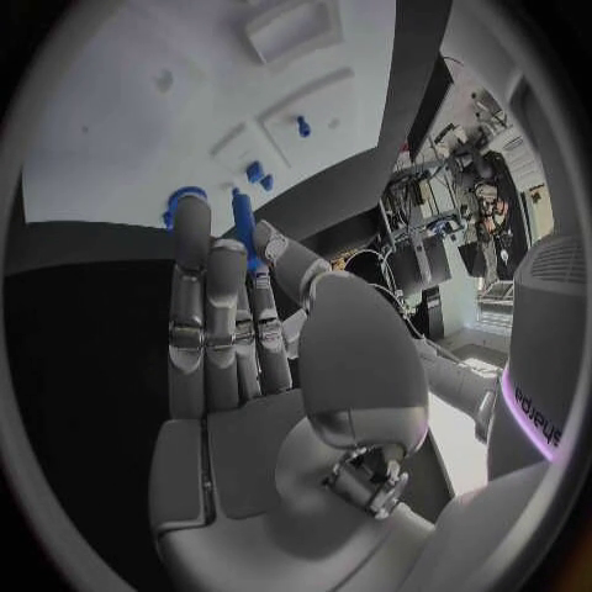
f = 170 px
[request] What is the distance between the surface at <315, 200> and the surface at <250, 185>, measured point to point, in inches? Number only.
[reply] 8.6
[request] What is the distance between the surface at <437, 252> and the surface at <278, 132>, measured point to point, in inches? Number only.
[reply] 57.3
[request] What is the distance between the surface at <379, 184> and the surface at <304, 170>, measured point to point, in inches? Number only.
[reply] 11.7
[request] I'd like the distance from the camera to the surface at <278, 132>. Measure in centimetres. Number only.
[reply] 17.1
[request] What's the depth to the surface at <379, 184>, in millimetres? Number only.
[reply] 421
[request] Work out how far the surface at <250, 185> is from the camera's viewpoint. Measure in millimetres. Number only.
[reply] 259
